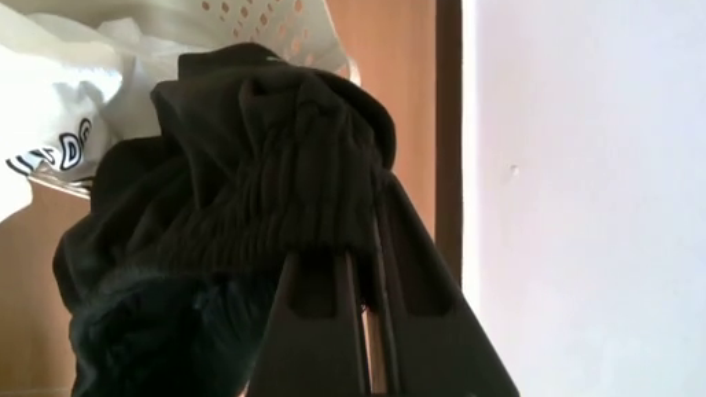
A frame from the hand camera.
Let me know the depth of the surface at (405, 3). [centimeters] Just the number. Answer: 90.6
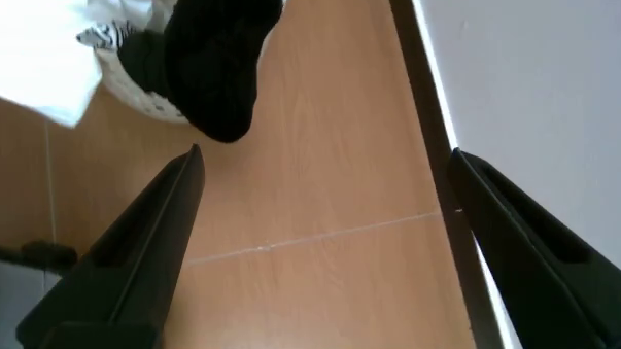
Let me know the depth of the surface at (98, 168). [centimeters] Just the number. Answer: 66.0
